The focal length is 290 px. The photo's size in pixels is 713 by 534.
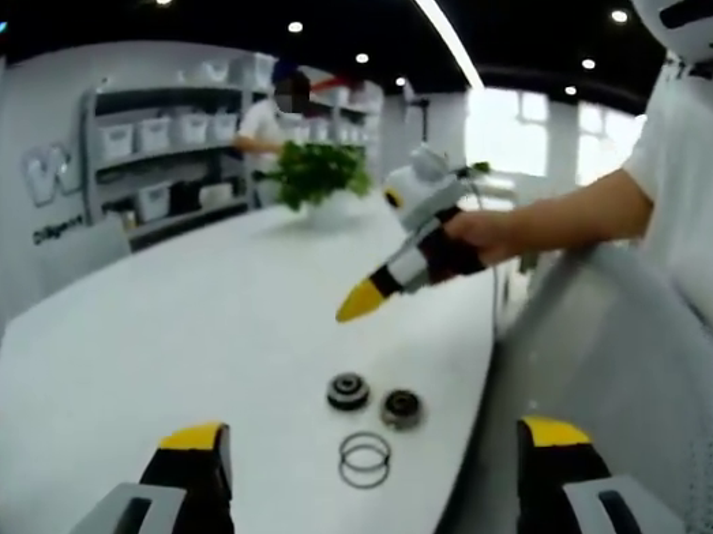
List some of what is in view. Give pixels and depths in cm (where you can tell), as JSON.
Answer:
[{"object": "rings", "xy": [364, 459]}, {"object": "wheels", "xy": [348, 393], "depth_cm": 26.8}, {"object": "potted plant", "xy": [316, 173], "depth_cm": 87.9}]

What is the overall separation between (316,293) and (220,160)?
275.2cm

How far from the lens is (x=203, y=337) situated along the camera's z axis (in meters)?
0.390

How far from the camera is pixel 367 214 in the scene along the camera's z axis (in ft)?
3.919

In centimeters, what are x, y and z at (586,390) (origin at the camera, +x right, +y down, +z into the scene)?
(18.1, 9.3, 15.9)

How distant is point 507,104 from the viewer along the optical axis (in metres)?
3.954

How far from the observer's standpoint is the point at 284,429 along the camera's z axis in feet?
0.796

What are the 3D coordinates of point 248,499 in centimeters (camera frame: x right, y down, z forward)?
(-9.1, 18.6, 16.8)

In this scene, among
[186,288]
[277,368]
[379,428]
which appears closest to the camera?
[379,428]

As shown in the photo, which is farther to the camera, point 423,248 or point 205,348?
point 205,348

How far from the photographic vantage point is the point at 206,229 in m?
1.139

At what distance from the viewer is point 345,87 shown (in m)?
3.393

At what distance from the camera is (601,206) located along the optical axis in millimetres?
218

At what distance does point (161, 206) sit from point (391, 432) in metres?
2.476

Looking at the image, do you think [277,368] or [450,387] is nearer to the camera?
[450,387]

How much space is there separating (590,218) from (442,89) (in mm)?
5504

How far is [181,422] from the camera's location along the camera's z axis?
0.237m

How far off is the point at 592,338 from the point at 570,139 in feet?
17.160
